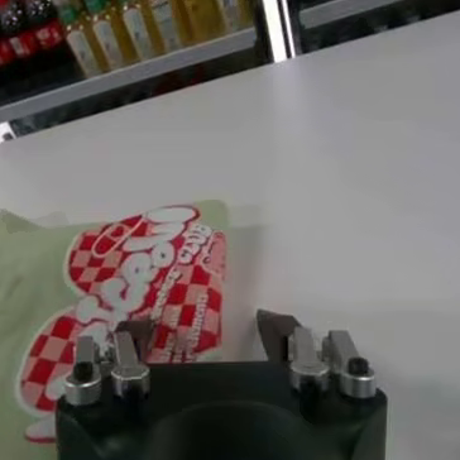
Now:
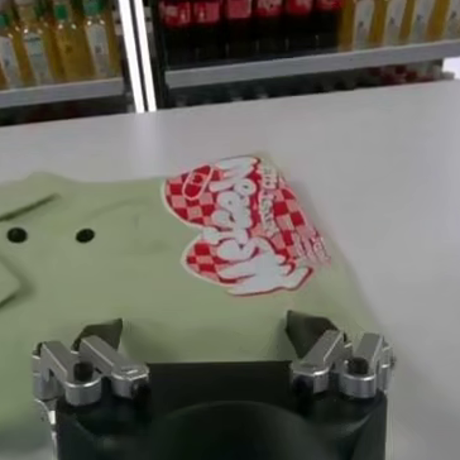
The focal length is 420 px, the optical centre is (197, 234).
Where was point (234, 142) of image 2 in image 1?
[438, 67]
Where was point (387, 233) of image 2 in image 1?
out of view
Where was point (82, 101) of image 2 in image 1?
[209, 62]
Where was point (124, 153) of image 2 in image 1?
[303, 102]
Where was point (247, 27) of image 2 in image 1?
out of view
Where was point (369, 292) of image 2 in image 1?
out of view
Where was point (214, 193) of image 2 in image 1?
moved
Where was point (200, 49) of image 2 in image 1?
out of view
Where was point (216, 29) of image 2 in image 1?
out of view
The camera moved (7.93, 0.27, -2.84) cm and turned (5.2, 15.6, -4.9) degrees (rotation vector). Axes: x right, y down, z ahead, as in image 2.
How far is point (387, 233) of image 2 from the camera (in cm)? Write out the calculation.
Same point in image 1: out of view, so can't triangulate
Estimated depth: about 32.5 cm
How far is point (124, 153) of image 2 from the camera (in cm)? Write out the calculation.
Same point in image 1: (303, 102)
Lens distortion: small
Without the rotation = (303, 102) rotated by (-5.2, -15.6, 4.9) degrees = (194, 151)
Shift in x = 194 - 124 = 70 px
Pixels from centre = 194 - 197 = -3 px
Depth = (focal length * move right - pixels from centre * move ahead) / shift = (420 * 7.93 - (-3) * (-2.84)) / 70 = (3330.6 - 8.52) / 70 = 3322.08 / 70 = 47.5 cm
